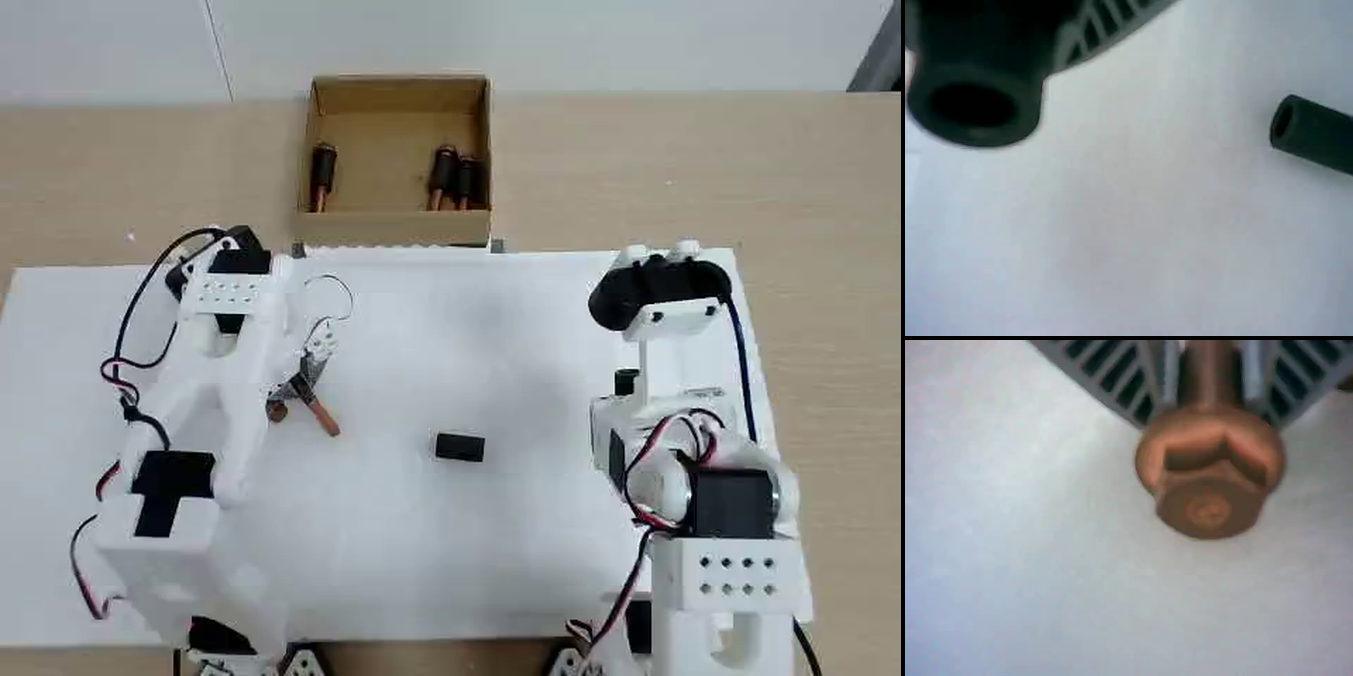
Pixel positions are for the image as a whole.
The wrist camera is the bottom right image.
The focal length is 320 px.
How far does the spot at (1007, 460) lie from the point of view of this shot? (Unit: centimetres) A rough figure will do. Estimated at 12 centimetres.
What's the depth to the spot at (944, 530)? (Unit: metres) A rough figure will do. Looks like 0.14 metres.
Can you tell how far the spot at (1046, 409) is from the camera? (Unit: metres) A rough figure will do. The camera is 0.11 metres from the spot at (1046, 409).
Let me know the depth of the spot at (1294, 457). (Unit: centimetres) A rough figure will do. 11 centimetres or so.
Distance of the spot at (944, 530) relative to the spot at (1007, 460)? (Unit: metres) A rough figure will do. Estimated: 0.05 metres.
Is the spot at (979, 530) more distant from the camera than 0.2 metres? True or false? False.
